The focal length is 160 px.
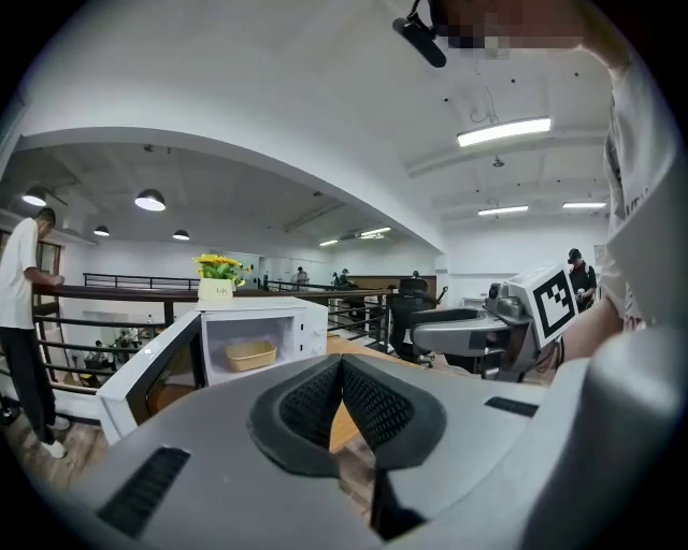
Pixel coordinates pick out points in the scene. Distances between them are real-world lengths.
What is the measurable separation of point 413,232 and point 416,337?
3231 mm

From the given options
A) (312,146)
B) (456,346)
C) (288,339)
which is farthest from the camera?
(312,146)

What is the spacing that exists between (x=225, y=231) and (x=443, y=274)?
6738 millimetres

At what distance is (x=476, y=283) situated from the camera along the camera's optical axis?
401.2cm

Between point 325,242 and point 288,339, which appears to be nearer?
point 288,339

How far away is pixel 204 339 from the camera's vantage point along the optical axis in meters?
0.335

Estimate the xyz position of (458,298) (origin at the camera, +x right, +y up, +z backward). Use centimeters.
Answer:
(355.3, -69.2, -434.8)

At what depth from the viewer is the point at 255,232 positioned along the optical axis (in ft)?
15.308

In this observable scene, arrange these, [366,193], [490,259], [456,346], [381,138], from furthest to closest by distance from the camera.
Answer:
[490,259] > [381,138] > [366,193] > [456,346]

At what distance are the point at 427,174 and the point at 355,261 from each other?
3555 mm

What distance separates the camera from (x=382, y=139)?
2.261 m

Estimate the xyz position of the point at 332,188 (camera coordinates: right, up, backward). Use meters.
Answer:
(-0.111, 0.955, -1.644)

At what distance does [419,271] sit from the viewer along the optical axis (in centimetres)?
500.3

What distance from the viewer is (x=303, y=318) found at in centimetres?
55.3

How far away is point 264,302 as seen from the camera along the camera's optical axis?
564 mm

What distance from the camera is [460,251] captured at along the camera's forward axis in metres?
4.314

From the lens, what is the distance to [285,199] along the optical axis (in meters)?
3.527

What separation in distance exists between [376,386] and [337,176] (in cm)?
193.6

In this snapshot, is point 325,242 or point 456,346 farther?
point 325,242

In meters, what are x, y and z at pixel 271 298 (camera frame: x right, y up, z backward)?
(-0.318, -0.100, -0.685)

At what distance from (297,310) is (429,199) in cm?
453.1

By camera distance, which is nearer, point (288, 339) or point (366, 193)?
point (288, 339)

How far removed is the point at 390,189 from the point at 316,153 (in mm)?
1450
